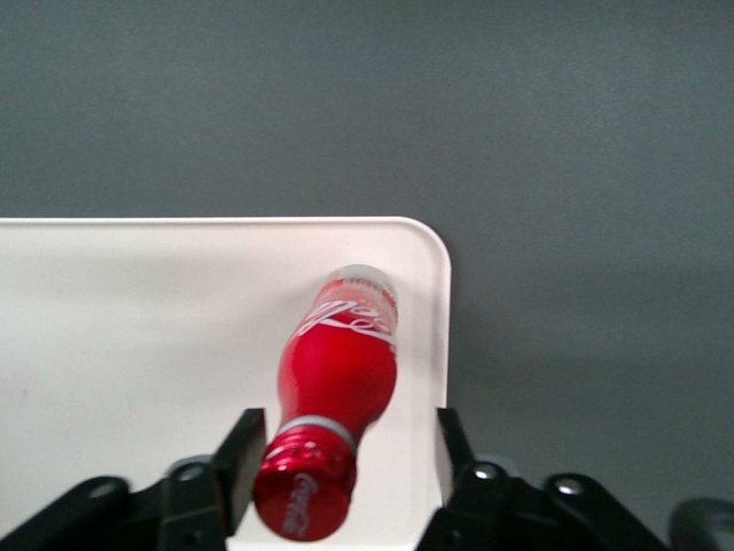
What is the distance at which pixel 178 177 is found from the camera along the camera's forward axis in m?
0.286

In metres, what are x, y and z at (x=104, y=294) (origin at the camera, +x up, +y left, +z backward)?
(-0.013, 0.186, -0.305)

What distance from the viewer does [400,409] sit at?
317mm

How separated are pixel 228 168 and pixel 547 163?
20.3 centimetres

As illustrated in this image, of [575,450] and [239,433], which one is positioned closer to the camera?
[239,433]

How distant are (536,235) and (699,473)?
22.0 centimetres

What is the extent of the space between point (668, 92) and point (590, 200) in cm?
7.7

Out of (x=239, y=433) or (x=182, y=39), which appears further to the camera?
(x=182, y=39)

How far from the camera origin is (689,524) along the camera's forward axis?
0.322 metres

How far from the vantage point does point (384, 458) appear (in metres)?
0.326

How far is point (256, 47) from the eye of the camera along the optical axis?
0.268m

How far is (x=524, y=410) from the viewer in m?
0.315

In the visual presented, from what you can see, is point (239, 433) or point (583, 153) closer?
point (239, 433)

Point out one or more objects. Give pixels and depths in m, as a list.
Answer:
- tray [139,333]: 0.311 m
- red white-scripted coke bottle [341,373]: 0.167 m

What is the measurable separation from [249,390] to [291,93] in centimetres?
20.4

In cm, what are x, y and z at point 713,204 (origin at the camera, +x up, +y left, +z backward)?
(4.6, -21.9, -28.0)

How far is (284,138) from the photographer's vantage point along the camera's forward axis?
27.9cm

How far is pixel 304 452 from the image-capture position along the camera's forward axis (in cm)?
12.3
